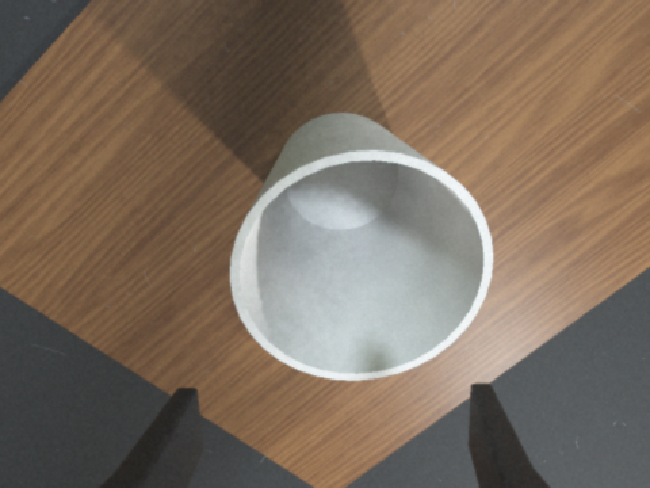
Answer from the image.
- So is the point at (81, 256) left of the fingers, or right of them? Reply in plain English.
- Left, as far as I can tell.
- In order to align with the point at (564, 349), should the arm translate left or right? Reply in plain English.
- Looks like right.
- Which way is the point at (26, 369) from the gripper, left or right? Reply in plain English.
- left
